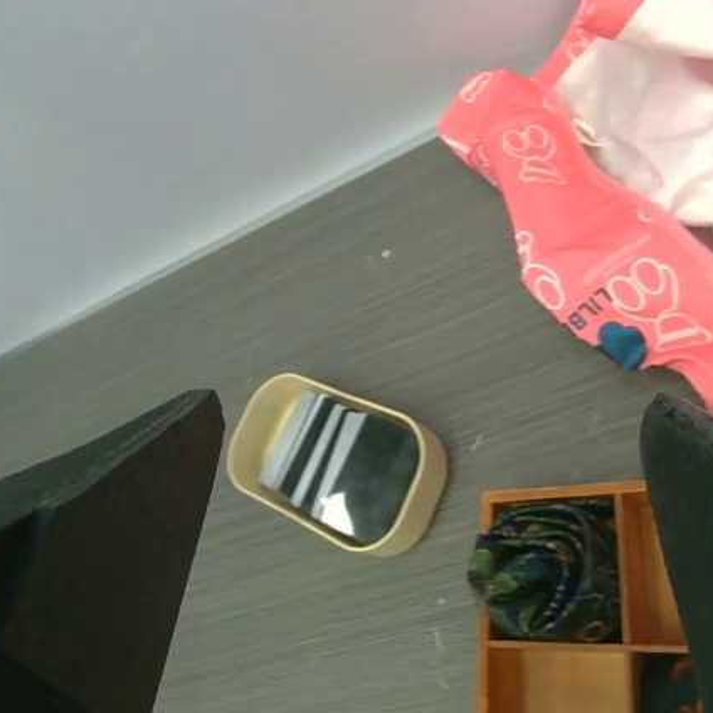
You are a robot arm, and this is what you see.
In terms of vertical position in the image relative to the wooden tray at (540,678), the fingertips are further up.
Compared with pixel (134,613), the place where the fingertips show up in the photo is higher.
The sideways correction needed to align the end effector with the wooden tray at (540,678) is 0.064 meters to the right.
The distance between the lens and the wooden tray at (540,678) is 0.441 meters.
